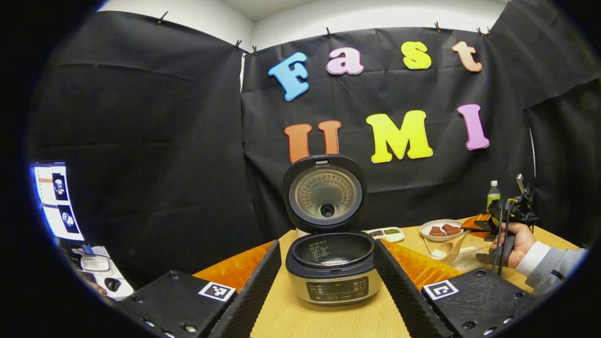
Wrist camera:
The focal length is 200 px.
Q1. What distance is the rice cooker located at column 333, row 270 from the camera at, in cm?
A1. 34.2 centimetres

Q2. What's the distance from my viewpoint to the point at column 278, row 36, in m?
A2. 1.558 metres

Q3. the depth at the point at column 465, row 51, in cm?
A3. 68.7 centimetres

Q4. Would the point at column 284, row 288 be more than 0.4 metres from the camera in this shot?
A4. Yep

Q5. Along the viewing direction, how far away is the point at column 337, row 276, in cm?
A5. 31.9 centimetres

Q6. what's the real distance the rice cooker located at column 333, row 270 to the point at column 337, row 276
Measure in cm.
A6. 2.4 centimetres

